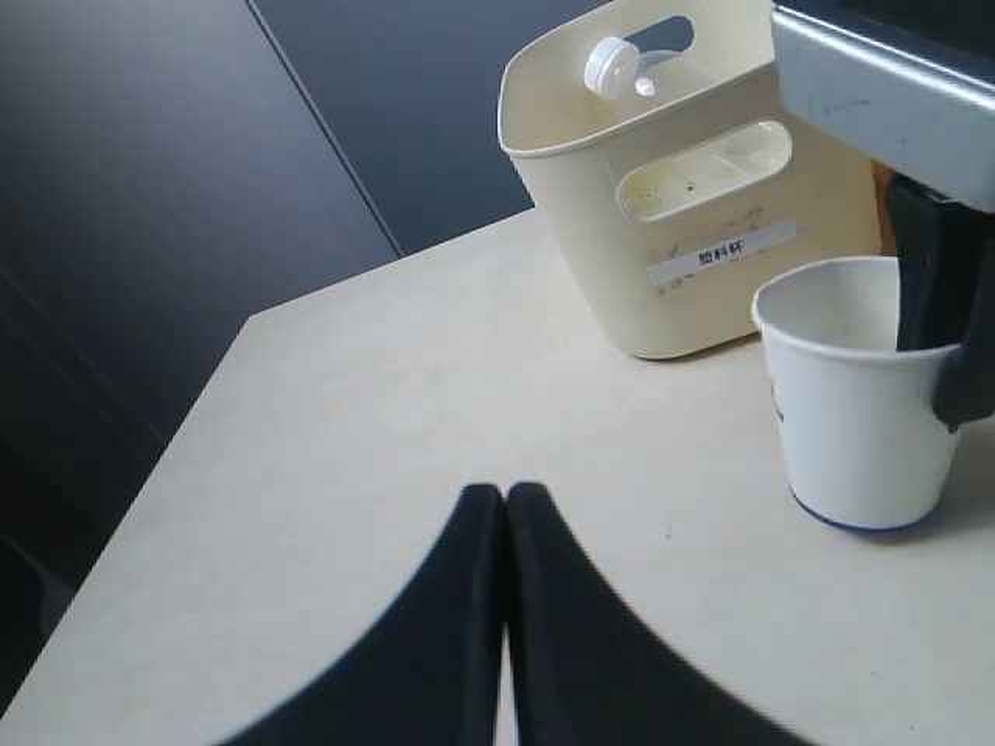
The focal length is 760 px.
[INFO] L/R offset to the paper cup: right 13.5 cm
